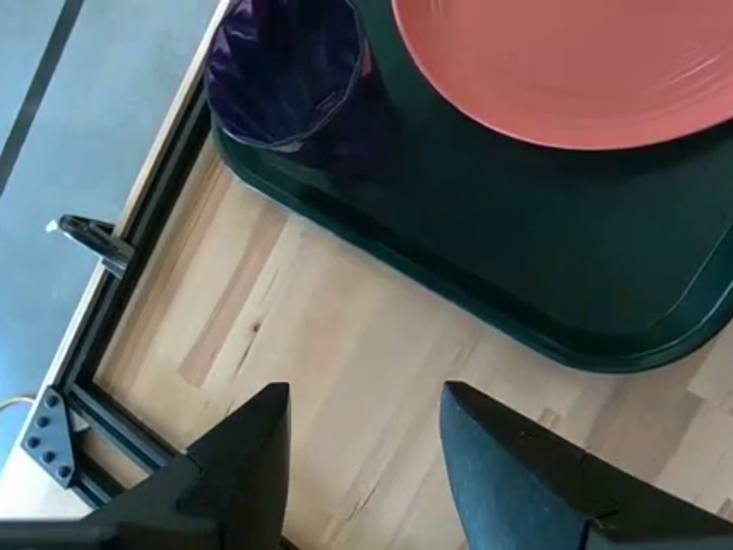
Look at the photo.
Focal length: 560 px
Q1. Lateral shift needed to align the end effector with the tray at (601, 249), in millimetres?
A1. right by 151 mm

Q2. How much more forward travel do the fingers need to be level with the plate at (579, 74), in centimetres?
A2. 25.7 cm

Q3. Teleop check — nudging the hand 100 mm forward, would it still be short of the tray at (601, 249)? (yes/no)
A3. yes

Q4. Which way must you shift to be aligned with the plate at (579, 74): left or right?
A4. right

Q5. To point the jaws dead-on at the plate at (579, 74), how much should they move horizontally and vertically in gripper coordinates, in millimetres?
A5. right by 141 mm and up by 77 mm

